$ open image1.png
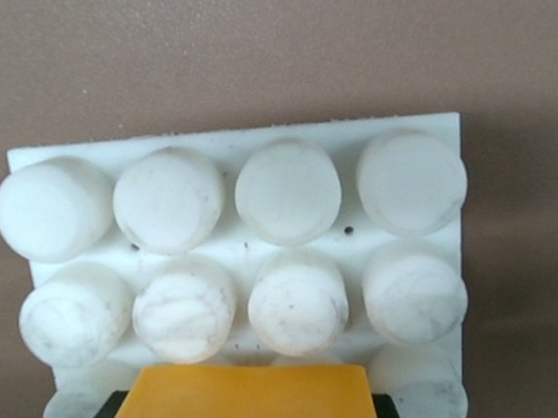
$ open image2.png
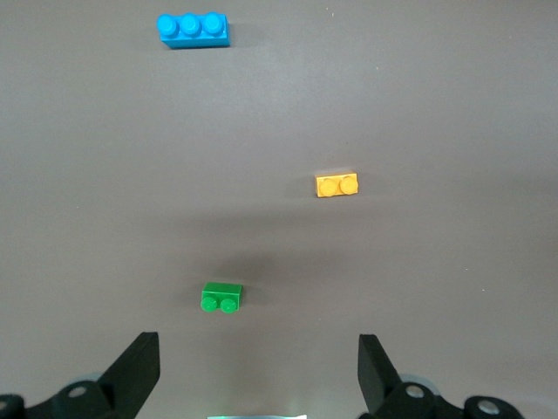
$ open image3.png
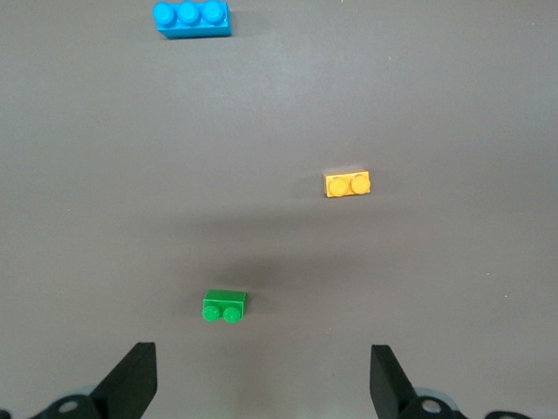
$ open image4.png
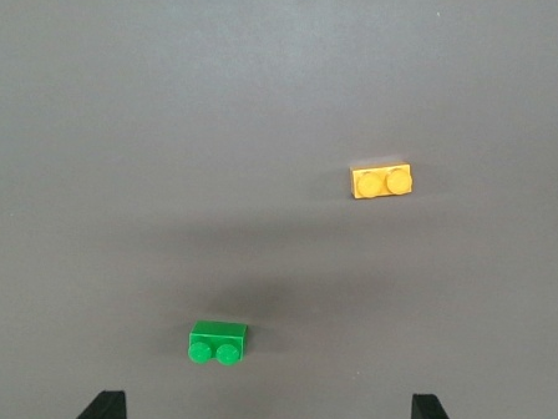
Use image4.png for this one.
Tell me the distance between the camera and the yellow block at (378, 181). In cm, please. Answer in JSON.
{"answer_cm": 51.9}

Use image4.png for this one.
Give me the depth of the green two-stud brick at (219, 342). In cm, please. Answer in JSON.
{"answer_cm": 56.8}

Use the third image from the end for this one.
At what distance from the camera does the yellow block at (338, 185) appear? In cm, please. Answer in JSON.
{"answer_cm": 52.4}

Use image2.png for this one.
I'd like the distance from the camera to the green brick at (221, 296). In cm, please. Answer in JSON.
{"answer_cm": 56.7}

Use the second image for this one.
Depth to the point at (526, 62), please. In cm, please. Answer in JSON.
{"answer_cm": 52.3}

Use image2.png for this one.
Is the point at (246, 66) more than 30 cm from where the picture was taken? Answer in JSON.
{"answer": true}

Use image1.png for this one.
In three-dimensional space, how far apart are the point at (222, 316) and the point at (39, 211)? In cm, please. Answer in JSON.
{"answer_cm": 5.5}

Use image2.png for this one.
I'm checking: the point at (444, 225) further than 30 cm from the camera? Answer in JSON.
{"answer": true}

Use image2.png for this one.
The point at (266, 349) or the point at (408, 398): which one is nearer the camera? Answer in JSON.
{"answer": "point at (408, 398)"}

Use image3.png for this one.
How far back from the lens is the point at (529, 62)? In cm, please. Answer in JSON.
{"answer_cm": 52.0}

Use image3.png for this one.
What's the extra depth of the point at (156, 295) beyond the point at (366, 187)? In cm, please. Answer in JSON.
{"answer_cm": 8.6}

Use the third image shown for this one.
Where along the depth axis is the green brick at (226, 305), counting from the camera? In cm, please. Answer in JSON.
{"answer_cm": 56.8}

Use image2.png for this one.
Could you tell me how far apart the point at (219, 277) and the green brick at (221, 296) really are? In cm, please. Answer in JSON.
{"answer_cm": 4.0}

